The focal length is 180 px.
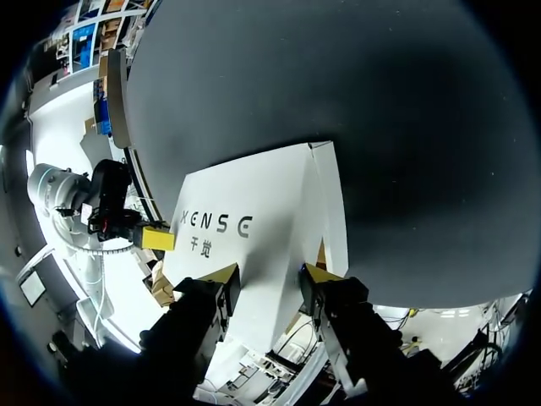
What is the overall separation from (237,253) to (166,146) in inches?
13.30

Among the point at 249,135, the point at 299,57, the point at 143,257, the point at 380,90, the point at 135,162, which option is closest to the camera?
the point at 380,90

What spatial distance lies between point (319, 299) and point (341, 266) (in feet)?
0.31

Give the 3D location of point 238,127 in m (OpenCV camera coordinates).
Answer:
(-0.039, -0.088, 0.191)

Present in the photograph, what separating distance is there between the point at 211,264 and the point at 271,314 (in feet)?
0.23

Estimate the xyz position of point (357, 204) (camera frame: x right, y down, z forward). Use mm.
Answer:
(75, 1, 146)

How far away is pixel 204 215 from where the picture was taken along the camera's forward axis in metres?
0.17

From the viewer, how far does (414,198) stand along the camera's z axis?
0.11 metres

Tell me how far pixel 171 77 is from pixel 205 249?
0.32 metres

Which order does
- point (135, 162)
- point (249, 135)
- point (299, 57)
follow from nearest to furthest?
point (299, 57) < point (249, 135) < point (135, 162)

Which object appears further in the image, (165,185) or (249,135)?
(165,185)

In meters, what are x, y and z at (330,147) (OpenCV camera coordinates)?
(0.047, -0.045, 0.133)

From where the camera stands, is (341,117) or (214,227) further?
(214,227)

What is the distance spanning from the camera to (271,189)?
0.414 ft

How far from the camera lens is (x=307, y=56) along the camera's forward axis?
11.0 centimetres

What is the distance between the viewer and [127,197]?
103.1cm

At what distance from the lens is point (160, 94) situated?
0.905ft

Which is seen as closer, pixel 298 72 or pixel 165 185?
pixel 298 72

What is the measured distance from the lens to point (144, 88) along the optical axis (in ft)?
1.05

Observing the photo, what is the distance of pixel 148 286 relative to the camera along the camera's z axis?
6.480 ft

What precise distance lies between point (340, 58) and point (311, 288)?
16.3 centimetres

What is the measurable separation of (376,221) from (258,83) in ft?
0.57

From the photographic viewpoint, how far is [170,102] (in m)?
0.26
